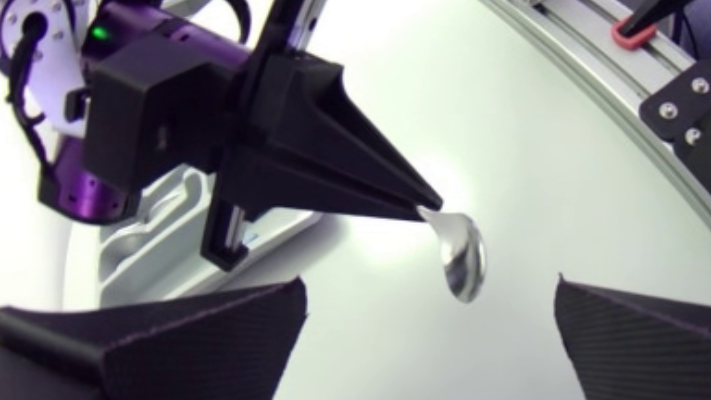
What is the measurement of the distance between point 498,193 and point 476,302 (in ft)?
0.307

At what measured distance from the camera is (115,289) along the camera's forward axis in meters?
0.489

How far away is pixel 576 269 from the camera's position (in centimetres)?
27.8

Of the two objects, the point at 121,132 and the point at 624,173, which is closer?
the point at 121,132

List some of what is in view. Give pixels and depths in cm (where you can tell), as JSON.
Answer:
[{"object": "spoon", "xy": [461, 258], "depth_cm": 14.4}, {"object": "organizer", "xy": [132, 243]}]

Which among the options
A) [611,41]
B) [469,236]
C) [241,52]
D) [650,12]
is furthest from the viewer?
[611,41]

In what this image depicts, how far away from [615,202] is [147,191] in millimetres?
585

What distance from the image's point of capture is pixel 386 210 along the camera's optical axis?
173 mm

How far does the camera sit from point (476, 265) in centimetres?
14.3

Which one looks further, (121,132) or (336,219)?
(336,219)

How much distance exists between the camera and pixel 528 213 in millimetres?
315

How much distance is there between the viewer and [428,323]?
12.62 inches

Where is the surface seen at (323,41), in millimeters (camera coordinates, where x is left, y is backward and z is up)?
(50, -547, 215)

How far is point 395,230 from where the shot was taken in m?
0.370

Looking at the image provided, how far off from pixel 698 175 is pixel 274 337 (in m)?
0.276

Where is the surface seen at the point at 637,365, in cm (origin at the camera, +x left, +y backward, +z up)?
(-5.0, -6.0, -3.2)

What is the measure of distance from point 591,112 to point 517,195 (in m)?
0.103

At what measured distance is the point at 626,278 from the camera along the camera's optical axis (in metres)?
0.255
